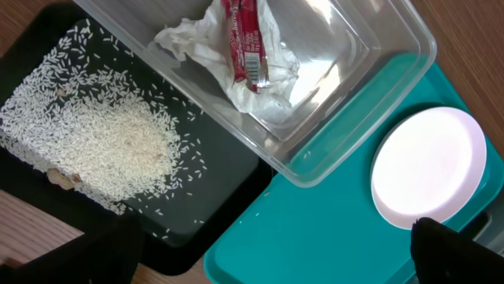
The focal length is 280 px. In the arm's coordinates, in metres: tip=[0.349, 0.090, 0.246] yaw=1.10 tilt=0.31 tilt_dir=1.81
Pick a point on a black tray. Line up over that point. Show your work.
Black tray: at (172, 254)
Spot straight below the gripper: (230, 107)
Gap right in the image ≈ -0.078 m
Gap up in the image ≈ -0.192 m
Image right, in the arm's axes = (cos(yaw), sin(yaw)) = (cos(1.10), sin(1.10)) = (0.454, 0.891)
Image up, in the arm's axes = (-sin(yaw), cos(yaw)) = (-0.891, 0.454)
Move = gap right * image right + gap up * image up = -0.078 * (0.454, 0.891) + (-0.192) * (-0.891, 0.454) = (0.136, -0.157) m
Goal = tip + move = (0.349, 0.090) + (0.136, -0.157) = (0.485, -0.067) m
Length of the move = sqrt(0.136^2 + (-0.157)^2) = 0.208 m
Lined up already (within 0.02 m)? 0.208 >= 0.02, so no
